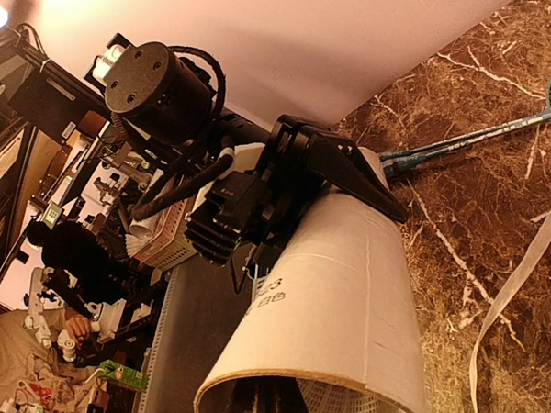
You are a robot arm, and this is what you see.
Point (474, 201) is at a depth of 31.9 cm.
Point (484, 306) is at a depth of 24.9 cm.
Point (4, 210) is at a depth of 381.0 cm.
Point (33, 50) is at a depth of 55.0 cm.
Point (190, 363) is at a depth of 54.2 cm.
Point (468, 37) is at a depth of 46.7 cm.
